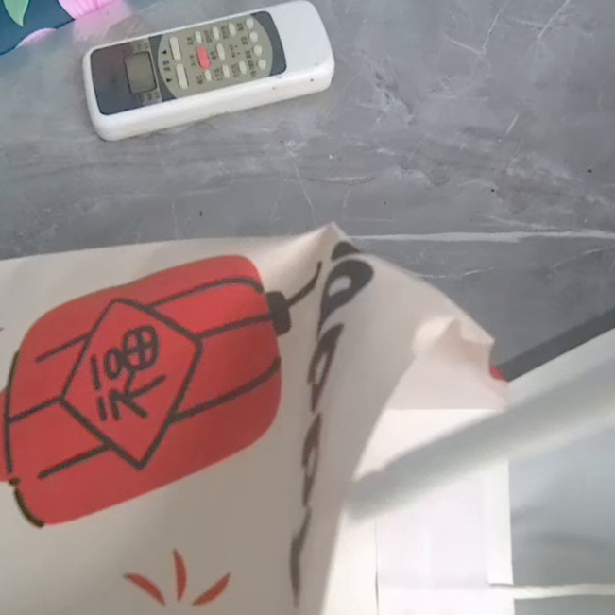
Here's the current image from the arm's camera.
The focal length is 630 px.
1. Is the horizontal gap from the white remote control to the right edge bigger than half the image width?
yes
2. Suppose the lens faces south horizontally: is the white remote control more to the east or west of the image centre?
east
